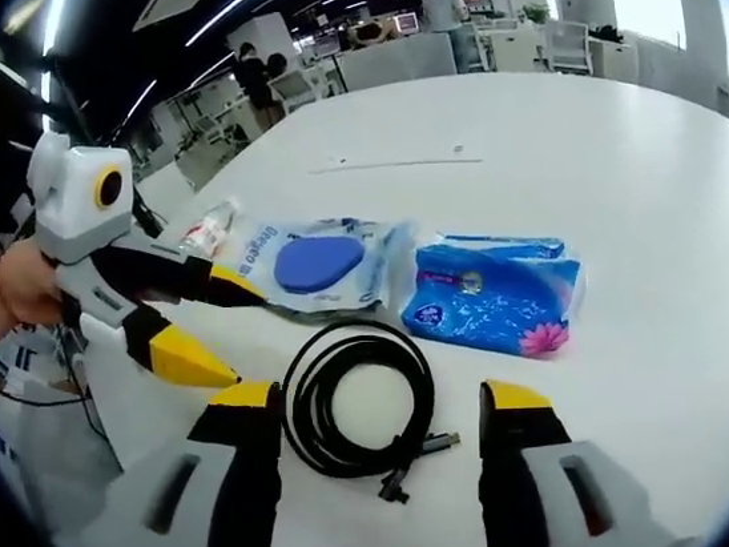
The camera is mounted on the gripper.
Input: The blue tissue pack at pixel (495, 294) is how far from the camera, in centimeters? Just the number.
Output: 20.0
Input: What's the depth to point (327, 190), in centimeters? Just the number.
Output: 40.8
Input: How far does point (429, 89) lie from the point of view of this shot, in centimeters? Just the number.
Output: 64.2
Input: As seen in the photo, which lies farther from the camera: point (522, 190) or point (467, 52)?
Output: point (467, 52)
